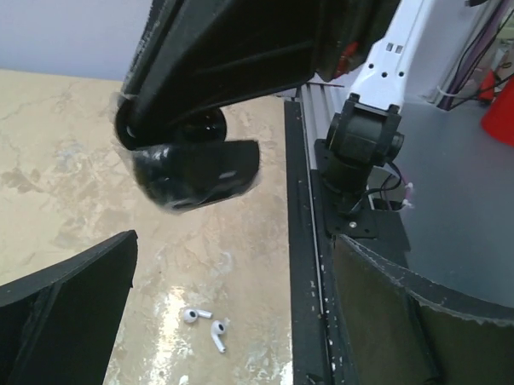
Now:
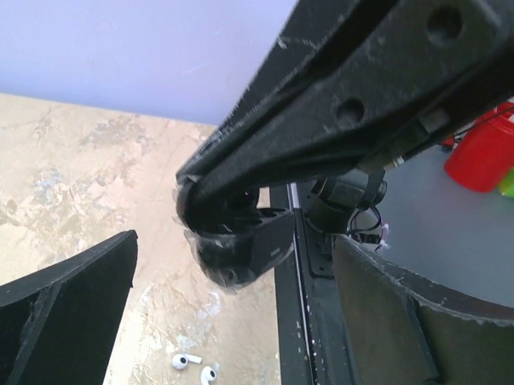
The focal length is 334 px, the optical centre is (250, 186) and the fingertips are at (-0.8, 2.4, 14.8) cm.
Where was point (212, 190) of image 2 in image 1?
[146, 105]
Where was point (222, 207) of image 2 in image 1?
[175, 134]
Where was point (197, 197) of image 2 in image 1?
[134, 117]
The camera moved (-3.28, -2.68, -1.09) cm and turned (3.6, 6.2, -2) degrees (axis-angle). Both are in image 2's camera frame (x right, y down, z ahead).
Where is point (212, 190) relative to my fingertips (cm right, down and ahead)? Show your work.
Same point in image 1: (146, 105)
Lens distortion: small
Corrected for the turn = (146, 105) rotated by (-3.6, -6.2, 2) degrees = (109, 120)
Shift in x = 109 - 212 = -103 px
Pixels from centre = 109 - 250 = -141 px
Depth = (focal length * move right - pixels from centre * move ahead) / shift = (334 * (-3.28) - (-141) * (-1.09)) / (-103) = (-1095.52 - 153.69) / (-103) = -1249.21 / (-103) = 12.1 cm
Right of the camera = (x - centre x) * depth / focal length = (212 - 250) * 12.1 / 334 = -1.4 cm
Down from the camera = (y - centre y) * depth / focal length = (190 - 186) * 12.1 / 334 = 0.1 cm
From the fingertips = (right, down, depth) - fingertips = (-1.4, 0.1, 12.1) - (-0.8, 2.4, 14.8) = (-0.6, -2.3, -2.7) cm
Would closing now pinch that exact spot? no
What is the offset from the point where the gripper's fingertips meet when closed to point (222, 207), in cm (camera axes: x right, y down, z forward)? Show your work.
Same point in image 1: (175, 134)
Lens distortion: small
Corrected for the turn = (175, 134) rotated by (-3.6, -6.2, 2) degrees = (138, 151)
Shift in x = 138 - 222 = -84 px
Pixels from centre = 138 - 250 = -112 px
Depth = (focal length * move right - pixels from centre * move ahead) / shift = (334 * (-3.28) - (-112) * (-1.09)) / (-84) = (-1095.52 - 122.08) / (-84) = -1217.6 / (-84) = 14.5 cm
Right of the camera = (x - centre x) * depth / focal length = (222 - 250) * 14.5 / 334 = -1.2 cm
Down from the camera = (y - centre y) * depth / focal length = (207 - 186) * 14.5 / 334 = 0.9 cm
From the fingertips = (right, down, depth) - fingertips = (-1.2, 0.9, 14.5) - (-0.8, 2.4, 14.8) = (-0.4, -1.5, -0.3) cm
Would closing now pinch that exact spot? maybe
